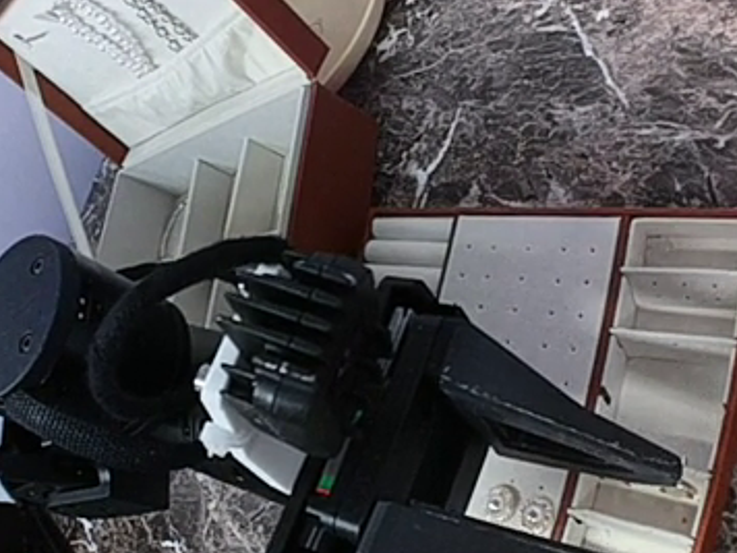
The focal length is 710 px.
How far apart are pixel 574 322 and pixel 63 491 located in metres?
0.232

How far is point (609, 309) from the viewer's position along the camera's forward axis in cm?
28.1

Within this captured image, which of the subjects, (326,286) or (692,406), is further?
(692,406)

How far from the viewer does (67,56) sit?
474mm

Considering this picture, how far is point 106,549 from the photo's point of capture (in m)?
0.507

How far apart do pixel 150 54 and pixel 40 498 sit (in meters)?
0.302

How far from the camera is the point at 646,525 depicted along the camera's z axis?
0.245 metres

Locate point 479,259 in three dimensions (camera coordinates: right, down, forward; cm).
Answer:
(5.3, -0.8, 33.4)

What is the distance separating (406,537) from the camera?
0.180 m

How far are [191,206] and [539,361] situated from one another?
299 millimetres

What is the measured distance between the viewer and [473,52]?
412 mm

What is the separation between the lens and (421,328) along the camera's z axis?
0.697ft

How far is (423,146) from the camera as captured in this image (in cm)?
41.5

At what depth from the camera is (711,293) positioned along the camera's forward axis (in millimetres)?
256

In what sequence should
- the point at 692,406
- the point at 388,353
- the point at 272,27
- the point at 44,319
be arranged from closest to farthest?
the point at 44,319
the point at 388,353
the point at 692,406
the point at 272,27

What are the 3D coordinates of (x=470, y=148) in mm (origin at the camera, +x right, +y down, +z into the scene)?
(58, -72, 391)

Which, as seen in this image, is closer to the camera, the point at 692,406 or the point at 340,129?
the point at 692,406

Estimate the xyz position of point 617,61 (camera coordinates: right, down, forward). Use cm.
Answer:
(12.9, -11.0, 34.0)

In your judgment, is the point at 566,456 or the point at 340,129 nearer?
the point at 566,456

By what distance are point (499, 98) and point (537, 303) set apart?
13.7 centimetres

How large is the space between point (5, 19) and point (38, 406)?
381mm

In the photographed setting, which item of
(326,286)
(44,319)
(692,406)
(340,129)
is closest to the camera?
(326,286)

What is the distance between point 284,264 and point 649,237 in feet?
0.624
